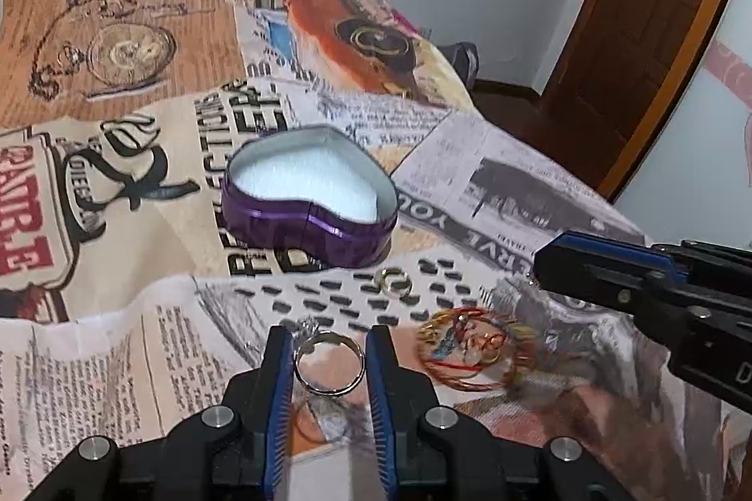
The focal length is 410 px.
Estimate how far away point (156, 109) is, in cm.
34.6
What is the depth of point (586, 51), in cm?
162.1
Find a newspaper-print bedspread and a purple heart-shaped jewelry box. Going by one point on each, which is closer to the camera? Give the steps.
Newspaper-print bedspread: pixel (50, 280), depth ≈ 19.3 cm
Purple heart-shaped jewelry box: pixel (284, 220), depth ≈ 21.6 cm
Comparison: 19.3 < 21.6
Closer to the camera: newspaper-print bedspread
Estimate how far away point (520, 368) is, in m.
0.191
